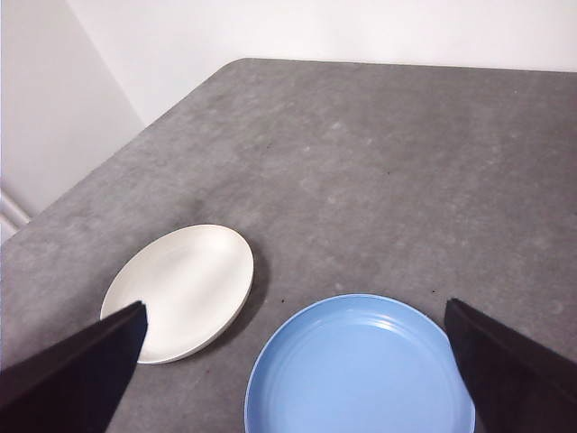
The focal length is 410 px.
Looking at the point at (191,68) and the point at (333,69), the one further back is the point at (191,68).
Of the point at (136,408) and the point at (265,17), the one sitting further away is the point at (265,17).
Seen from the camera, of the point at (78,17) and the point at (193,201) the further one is the point at (78,17).
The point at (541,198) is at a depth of 47 cm.
